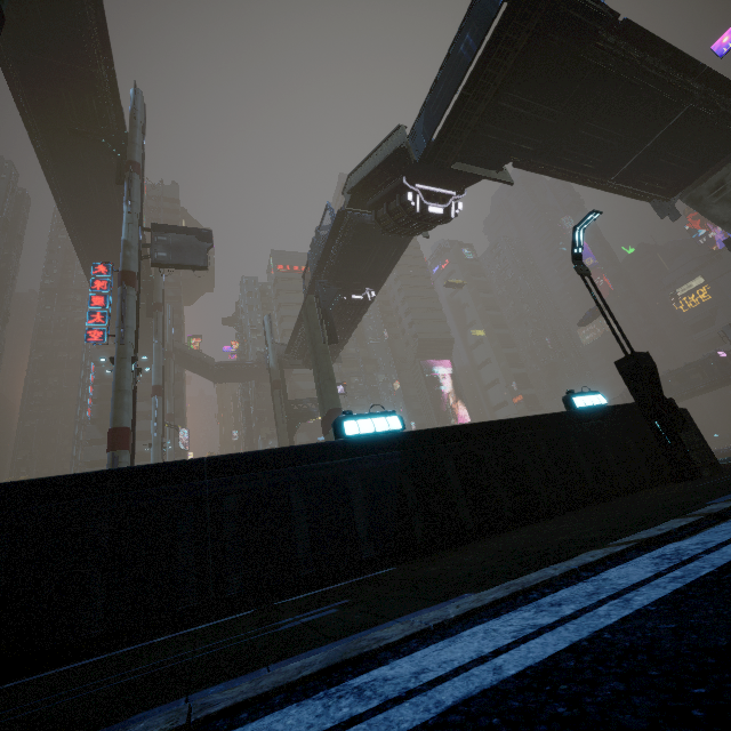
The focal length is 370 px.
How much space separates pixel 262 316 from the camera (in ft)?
222

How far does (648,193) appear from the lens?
68.1 ft

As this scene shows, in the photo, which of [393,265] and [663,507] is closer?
[663,507]

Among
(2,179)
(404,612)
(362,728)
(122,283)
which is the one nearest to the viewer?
(362,728)

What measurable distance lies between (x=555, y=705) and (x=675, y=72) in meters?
22.5

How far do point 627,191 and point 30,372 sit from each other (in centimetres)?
9892

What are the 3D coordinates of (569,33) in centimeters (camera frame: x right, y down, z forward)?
(692, -1127, 1241)

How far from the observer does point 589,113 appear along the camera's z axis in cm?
1534

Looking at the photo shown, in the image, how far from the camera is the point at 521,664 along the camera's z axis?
1405mm

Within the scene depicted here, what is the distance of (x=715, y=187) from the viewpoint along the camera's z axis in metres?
21.5

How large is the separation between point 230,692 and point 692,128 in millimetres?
25729

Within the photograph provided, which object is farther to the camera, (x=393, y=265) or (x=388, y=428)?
(x=393, y=265)

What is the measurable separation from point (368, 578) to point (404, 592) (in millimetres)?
1681

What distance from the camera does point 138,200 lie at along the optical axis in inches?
901

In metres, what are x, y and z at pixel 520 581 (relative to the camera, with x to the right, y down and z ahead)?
(1.09, 1.52, 2.57)

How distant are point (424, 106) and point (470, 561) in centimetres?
1614

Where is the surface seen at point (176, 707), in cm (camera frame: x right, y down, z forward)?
(-91, 165, 176)

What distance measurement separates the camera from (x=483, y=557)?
4.19 m

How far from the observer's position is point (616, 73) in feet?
46.0

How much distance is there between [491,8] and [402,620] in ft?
51.2

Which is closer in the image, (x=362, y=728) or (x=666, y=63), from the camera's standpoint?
(x=362, y=728)

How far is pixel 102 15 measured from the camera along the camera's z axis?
68.2 feet

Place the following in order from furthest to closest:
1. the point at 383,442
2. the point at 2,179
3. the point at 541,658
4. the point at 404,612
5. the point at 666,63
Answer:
the point at 2,179
the point at 666,63
the point at 383,442
the point at 404,612
the point at 541,658
